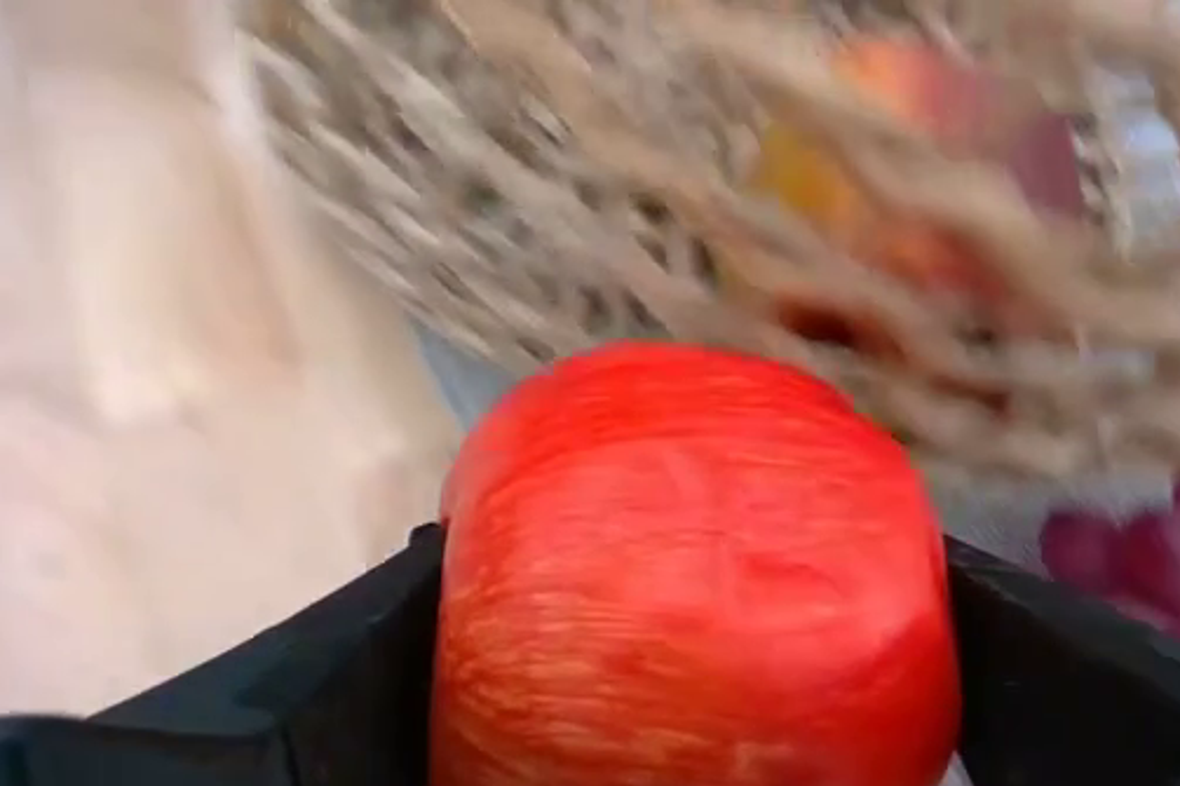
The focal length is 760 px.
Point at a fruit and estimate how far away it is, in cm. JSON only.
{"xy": [693, 693], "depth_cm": 6.9}
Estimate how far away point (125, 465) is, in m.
0.17
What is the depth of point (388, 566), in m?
0.09
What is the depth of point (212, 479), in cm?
17.2
